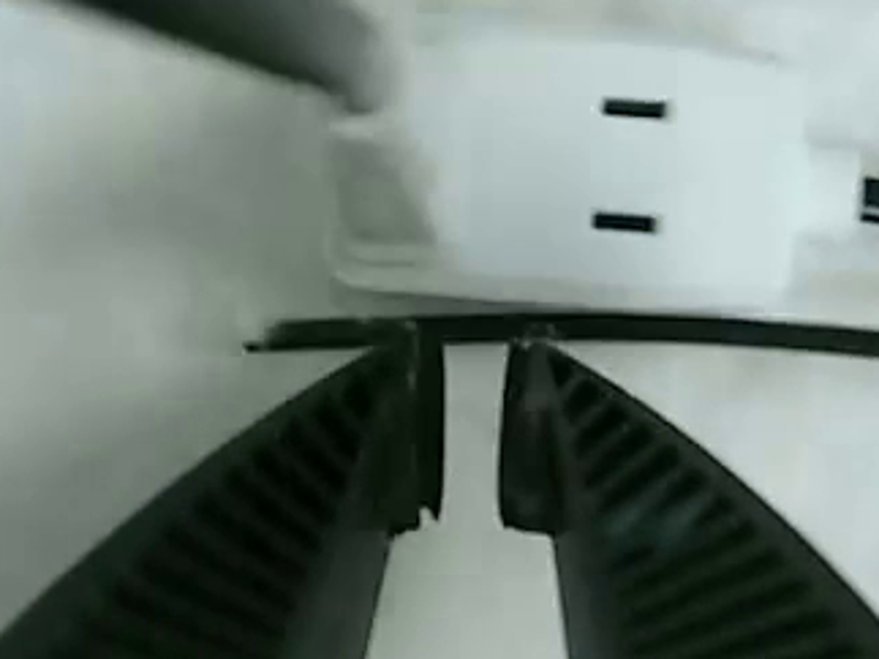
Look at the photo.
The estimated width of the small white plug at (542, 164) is 3.3 centimeters.
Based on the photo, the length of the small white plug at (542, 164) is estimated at 6.6 centimeters.
